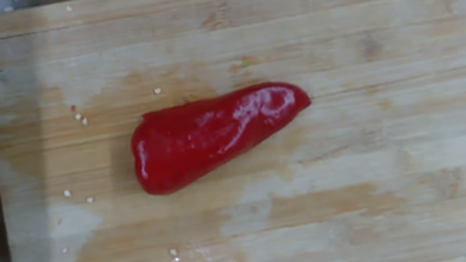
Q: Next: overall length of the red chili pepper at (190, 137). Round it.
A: The longest visible dimension of the red chili pepper at (190, 137) is 4 inches.
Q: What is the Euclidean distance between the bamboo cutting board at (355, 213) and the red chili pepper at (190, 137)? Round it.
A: Straight-line distance, the bamboo cutting board at (355, 213) to the red chili pepper at (190, 137): 5 inches.
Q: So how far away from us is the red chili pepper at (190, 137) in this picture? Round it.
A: The camera is separated from the red chili pepper at (190, 137) by 16 inches.
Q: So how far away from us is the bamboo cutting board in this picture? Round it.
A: The estimated depth of the bamboo cutting board from the camera is 17 inches.
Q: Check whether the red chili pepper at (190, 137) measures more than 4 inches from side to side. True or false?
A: false
